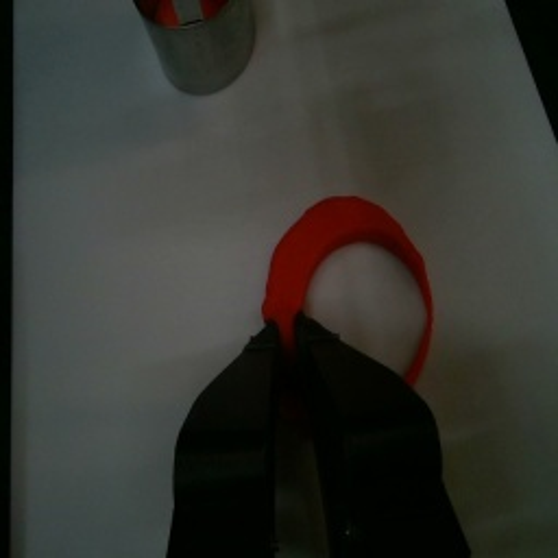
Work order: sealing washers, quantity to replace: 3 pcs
The point at column 110, row 264 — depth in metres? Format: JSON
=> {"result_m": 0.162}
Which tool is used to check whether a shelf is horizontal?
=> A spirit level
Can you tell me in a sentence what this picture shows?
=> My dark gripper jaws are at the side of a red ring on a pale surface, with a metal cylinder partly in view at the top.
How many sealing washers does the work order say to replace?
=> 3 pcs
I want to know how far pixel column 138, row 225 is from the camera. Measure in metres. Format: JSON
=> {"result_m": 0.164}
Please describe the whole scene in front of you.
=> The scene is dimly lit, with a pale, flat surface bordered by dark areas at the sides. My two dark jaws reach up from the bottom to a red ring. A metal cylinder with something red inside it is cut off by the top edge.
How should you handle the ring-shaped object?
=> Grip it gently by its thicker side so it doesn't bend or slip.
